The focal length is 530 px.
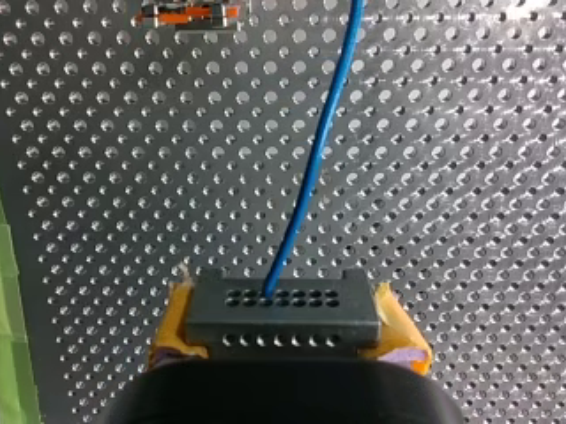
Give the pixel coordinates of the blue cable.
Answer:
(313, 168)

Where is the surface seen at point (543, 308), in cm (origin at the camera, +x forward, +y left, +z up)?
(43.5, -21.1, -7.8)

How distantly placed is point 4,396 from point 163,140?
0.993 feet

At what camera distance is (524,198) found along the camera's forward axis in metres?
0.40

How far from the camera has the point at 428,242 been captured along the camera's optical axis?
41.6 centimetres

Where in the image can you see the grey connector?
(282, 310)

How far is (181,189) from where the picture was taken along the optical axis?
0.41m

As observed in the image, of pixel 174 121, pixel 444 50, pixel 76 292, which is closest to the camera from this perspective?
pixel 444 50

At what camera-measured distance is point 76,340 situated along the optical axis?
46.6 cm

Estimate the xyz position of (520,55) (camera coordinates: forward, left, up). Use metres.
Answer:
(0.361, -0.158, 0.104)

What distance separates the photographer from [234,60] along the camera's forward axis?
370mm

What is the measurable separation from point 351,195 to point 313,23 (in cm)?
12.5

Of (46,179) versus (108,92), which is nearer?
(108,92)

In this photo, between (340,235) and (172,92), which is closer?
(172,92)

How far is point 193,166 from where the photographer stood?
40.0 cm

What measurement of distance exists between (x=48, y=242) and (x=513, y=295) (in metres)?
0.38

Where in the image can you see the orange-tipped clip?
[184,13]

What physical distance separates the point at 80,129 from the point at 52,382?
245 mm

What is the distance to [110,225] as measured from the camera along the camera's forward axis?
0.42 metres

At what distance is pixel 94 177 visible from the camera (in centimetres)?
40.6
